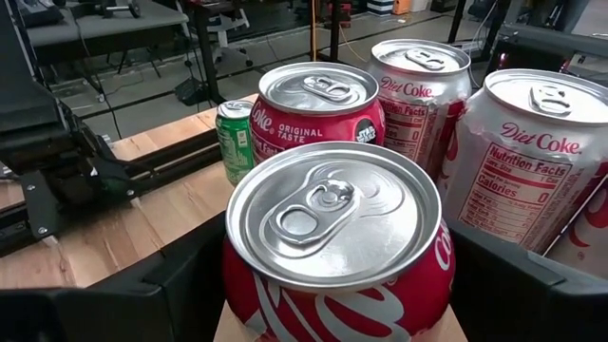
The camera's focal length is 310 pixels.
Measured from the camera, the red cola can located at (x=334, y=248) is 7 cm away.
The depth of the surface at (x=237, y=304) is 8 cm.
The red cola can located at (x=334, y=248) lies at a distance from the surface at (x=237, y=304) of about 3 cm.
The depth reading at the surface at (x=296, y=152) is 10 cm.
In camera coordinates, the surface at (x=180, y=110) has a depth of 211 cm.
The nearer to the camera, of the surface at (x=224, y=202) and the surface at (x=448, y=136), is the surface at (x=448, y=136).
